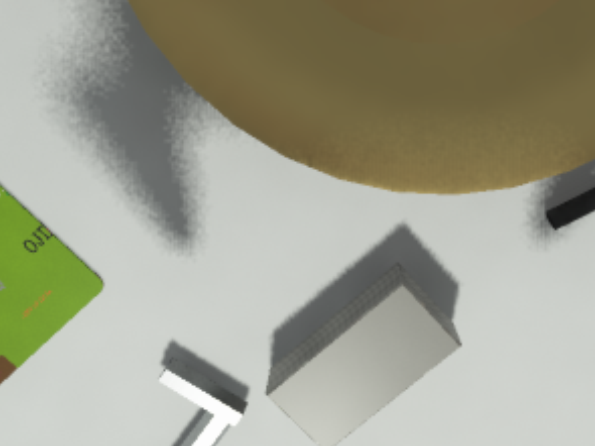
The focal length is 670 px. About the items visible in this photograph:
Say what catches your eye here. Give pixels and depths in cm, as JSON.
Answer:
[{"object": "hex key", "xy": [196, 442], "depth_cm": 20.9}, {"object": "block", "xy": [362, 358], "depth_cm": 18.8}]

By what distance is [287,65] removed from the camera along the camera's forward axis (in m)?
0.170

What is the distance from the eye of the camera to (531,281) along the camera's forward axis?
196 mm

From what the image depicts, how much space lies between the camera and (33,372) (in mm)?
214

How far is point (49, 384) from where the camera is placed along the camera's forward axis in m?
0.215

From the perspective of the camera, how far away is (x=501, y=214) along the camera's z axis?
0.191m

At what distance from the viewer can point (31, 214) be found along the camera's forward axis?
19.8 cm

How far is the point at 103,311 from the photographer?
0.677 ft

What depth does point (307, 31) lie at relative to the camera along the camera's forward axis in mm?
172
